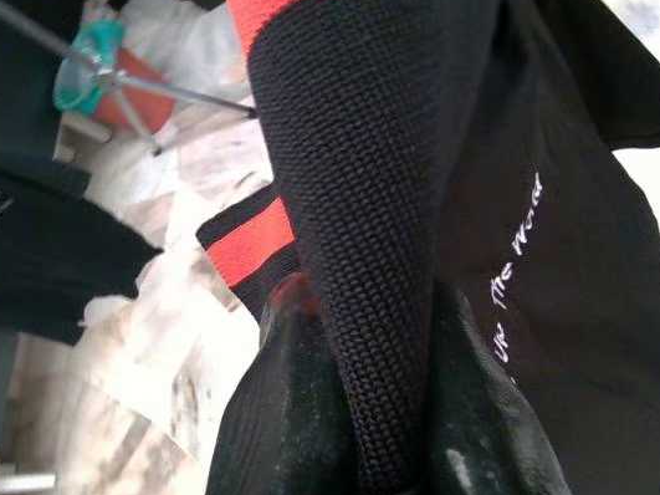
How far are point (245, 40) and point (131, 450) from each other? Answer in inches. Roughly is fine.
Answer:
52 inches.
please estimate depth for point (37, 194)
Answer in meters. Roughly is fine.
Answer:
0.90 meters.
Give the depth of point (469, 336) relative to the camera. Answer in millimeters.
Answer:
68 millimeters.
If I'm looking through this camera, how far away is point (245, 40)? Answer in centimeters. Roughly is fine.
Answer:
7 centimeters.
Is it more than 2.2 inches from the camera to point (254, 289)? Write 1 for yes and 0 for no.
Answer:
1
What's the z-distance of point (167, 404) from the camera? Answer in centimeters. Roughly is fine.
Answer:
116 centimeters.
